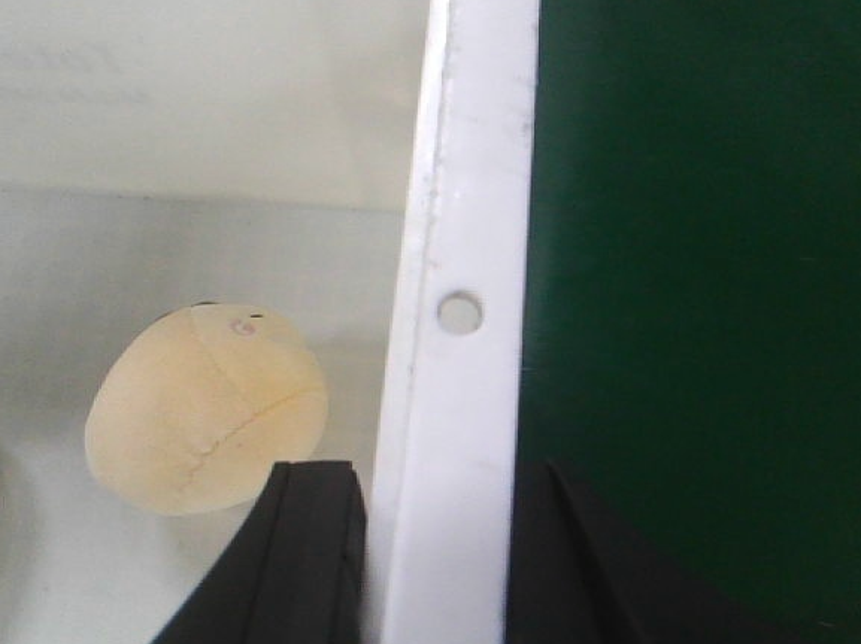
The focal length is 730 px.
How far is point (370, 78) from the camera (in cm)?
27.1
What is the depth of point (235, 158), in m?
0.33
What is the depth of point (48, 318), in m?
0.36
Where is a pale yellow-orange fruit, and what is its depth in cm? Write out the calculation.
Location: (214, 397)
Opposite edges: (104, 483), (302, 338)
Size in the image = sqrt((302 - 104)^2 + (483 - 338)^2) = 245 px
True size ≈ 8.5 cm
Distance from the camera = focal length * true size / size in the image = 730 * 8.5 / 245 = 25.3 cm
